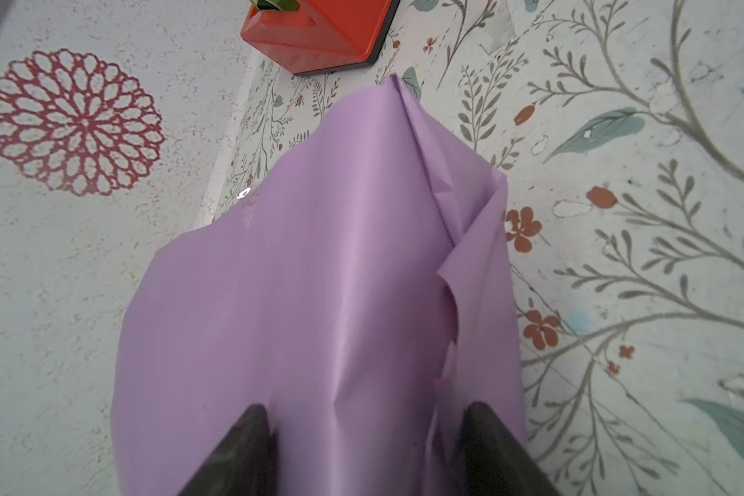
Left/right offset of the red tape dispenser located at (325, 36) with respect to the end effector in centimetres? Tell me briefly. Maybe 3.0 centimetres left.
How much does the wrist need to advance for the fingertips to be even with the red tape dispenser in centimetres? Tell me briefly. 22.9 centimetres ahead.
